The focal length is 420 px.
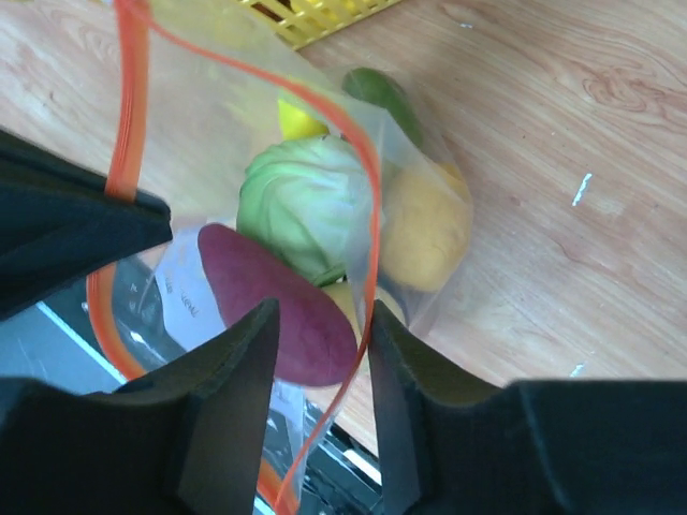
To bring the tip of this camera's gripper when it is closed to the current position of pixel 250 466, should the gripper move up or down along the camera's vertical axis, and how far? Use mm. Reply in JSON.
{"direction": "down", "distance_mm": 32}

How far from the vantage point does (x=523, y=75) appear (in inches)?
12.57

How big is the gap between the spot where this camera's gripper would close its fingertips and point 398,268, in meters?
0.113

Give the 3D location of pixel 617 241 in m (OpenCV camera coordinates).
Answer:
(0.210, -0.010, 0.312)

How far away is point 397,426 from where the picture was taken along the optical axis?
0.074m

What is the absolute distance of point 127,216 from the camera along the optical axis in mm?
161

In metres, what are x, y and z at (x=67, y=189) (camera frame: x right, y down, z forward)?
(-0.096, -0.023, 0.145)

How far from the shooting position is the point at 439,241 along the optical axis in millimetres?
252

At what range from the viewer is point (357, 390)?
391 millimetres

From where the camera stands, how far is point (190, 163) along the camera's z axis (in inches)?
16.54

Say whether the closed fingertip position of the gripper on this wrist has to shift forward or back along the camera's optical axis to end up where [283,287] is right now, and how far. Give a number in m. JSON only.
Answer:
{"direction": "forward", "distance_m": 0.048}

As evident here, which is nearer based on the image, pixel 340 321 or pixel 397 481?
pixel 397 481

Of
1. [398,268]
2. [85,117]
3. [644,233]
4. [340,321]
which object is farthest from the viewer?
[85,117]

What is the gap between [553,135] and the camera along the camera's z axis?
0.318 meters

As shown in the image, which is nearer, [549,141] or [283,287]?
[283,287]

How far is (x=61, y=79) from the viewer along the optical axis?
0.460 meters

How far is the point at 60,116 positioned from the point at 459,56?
433mm

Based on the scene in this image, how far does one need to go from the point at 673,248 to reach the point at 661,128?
0.286 ft

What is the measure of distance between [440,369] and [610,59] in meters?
0.324

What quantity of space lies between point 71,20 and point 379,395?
537mm

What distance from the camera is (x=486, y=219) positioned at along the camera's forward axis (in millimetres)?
340

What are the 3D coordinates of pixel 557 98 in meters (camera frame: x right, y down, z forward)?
(0.165, -0.119, 0.314)

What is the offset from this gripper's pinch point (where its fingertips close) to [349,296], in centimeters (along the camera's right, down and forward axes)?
(1.1, 0.2, 6.7)

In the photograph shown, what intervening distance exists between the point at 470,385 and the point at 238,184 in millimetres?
365

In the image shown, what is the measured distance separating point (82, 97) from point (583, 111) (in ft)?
1.613

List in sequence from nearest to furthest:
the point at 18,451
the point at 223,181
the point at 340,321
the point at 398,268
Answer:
the point at 18,451, the point at 340,321, the point at 398,268, the point at 223,181

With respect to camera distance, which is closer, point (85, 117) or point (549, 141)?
point (549, 141)
